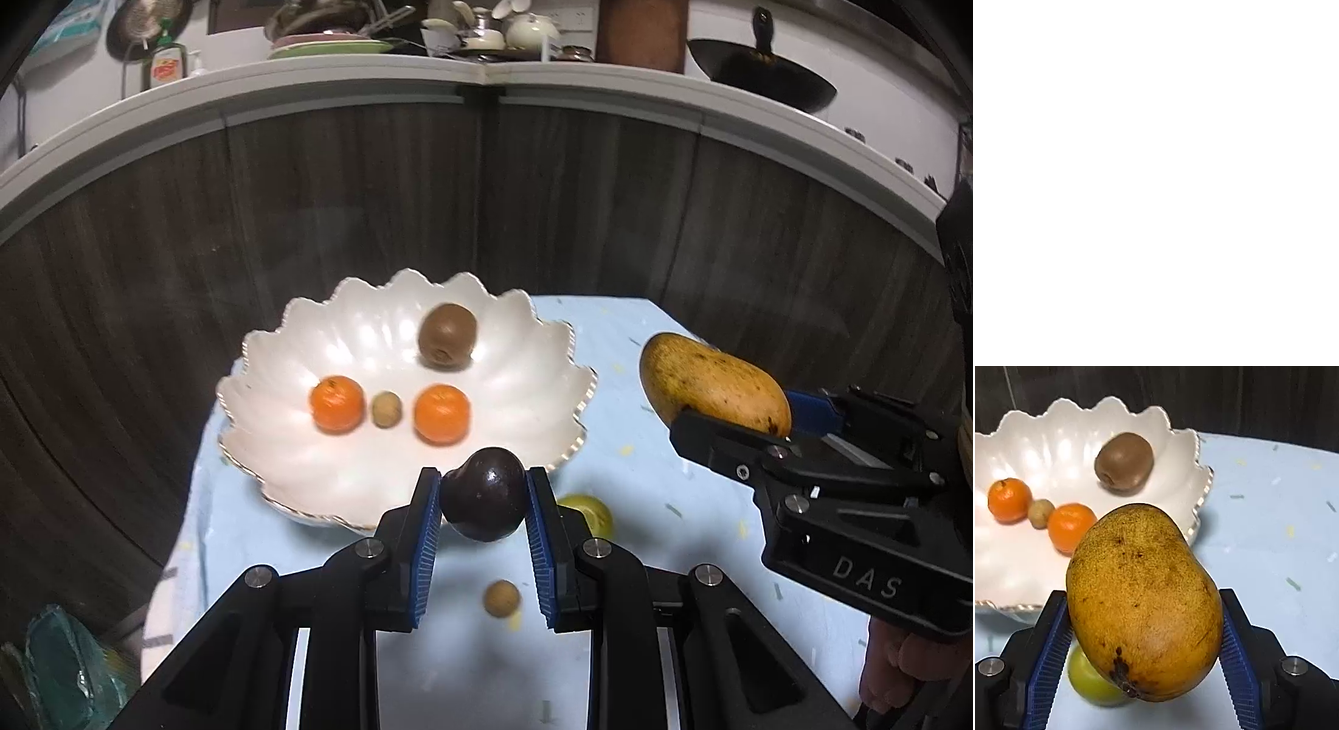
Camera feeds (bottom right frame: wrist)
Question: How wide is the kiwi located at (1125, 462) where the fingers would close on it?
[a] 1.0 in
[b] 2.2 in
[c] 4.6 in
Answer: [b] 2.2 in

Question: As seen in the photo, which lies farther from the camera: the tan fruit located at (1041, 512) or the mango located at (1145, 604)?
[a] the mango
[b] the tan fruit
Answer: [b] the tan fruit

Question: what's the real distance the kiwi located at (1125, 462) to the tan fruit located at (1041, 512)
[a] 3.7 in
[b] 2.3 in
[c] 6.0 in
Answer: [a] 3.7 in

